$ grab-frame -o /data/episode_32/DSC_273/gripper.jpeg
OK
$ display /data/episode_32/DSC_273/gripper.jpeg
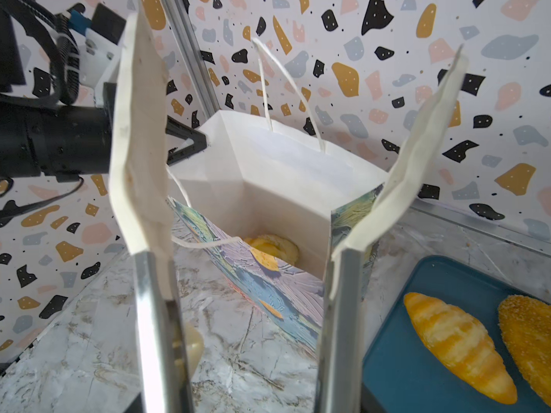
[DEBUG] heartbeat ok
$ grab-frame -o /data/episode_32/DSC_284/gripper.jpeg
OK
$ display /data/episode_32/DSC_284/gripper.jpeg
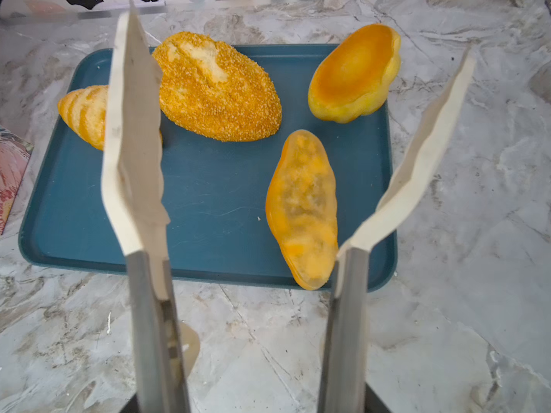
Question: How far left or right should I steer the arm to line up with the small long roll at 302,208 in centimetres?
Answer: right: 4.3cm

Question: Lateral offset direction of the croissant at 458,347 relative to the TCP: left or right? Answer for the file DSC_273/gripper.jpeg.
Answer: right

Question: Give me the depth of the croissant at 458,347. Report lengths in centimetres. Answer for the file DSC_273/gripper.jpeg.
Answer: 30.9cm

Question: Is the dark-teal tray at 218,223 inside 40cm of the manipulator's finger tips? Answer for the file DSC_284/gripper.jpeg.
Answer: yep

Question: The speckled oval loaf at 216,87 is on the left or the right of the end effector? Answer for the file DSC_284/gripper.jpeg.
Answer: left

